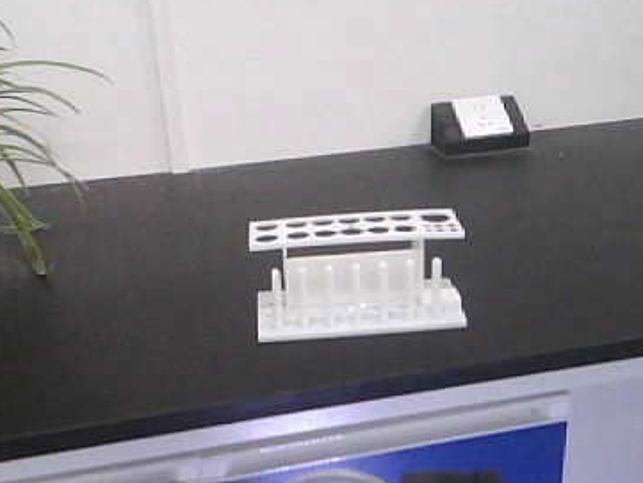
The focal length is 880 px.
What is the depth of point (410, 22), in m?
1.402
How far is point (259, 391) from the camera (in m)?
0.810
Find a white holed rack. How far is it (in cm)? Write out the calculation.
Position in the image: (374, 287)
Endpoints: (354, 212), (364, 333)
Size in the image = sqrt((364 - 354)^2 + (333 - 212)^2) = 121 px
True size: about 12.9 cm
Distance from the camera = focal length * true size / size in the image = 880 * 12.9 / 121 = 93.8 cm
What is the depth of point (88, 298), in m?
1.001
